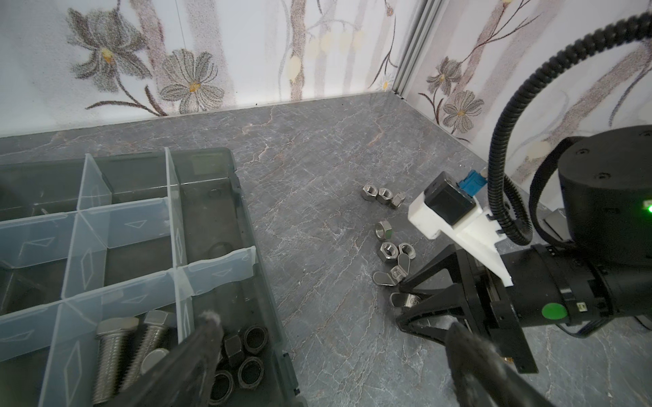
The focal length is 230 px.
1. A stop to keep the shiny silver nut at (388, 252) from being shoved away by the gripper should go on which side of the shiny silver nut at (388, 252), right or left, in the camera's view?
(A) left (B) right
(B)
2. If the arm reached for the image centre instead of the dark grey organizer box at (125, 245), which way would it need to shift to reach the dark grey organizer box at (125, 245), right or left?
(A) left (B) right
(A)
